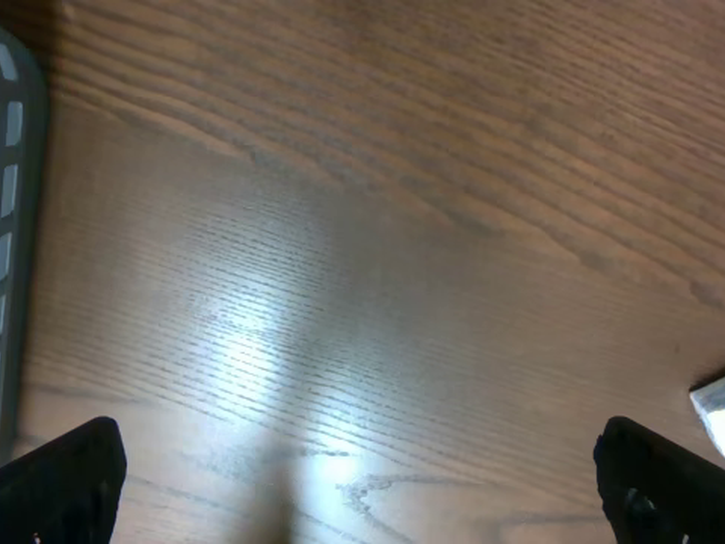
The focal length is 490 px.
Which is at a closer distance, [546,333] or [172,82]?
[172,82]

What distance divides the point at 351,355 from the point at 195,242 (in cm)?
12.5

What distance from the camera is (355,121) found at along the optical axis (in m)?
0.29

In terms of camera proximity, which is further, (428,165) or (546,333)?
(546,333)

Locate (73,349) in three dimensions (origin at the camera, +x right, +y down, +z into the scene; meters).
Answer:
(-0.190, 0.051, 0.316)

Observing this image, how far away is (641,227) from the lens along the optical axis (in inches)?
12.57

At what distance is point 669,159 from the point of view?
1.008 ft

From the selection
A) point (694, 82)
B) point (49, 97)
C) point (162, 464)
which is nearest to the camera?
point (49, 97)

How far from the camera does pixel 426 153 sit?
0.968ft

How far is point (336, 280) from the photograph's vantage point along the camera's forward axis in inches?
12.39

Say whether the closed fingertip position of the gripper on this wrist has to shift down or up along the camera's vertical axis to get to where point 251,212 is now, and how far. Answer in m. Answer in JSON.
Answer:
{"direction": "up", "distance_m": 0.070}

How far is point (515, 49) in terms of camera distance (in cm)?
28.1

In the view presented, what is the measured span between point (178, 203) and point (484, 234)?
190 mm

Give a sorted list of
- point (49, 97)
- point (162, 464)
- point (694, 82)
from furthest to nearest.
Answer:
1. point (162, 464)
2. point (694, 82)
3. point (49, 97)

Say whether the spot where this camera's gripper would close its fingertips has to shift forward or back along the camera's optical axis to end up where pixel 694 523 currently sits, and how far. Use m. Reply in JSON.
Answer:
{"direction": "back", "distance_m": 0.028}

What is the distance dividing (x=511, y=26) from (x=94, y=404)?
35.6cm

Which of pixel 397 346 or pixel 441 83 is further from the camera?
pixel 397 346

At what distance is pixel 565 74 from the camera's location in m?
0.29

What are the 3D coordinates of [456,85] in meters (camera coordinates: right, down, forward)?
(0.055, -0.108, 0.285)

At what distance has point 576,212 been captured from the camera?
313mm

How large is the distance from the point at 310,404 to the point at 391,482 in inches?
3.60

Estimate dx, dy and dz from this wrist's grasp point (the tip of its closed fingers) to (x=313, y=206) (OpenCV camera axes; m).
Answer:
(-0.028, -0.074, 0.204)

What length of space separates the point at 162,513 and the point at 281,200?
0.828ft

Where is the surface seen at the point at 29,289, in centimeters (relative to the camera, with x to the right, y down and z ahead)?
(-20.9, 1.1, 30.2)

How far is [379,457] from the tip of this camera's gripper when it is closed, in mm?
283

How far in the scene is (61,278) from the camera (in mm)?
302

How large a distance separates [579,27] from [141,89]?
25.1 cm
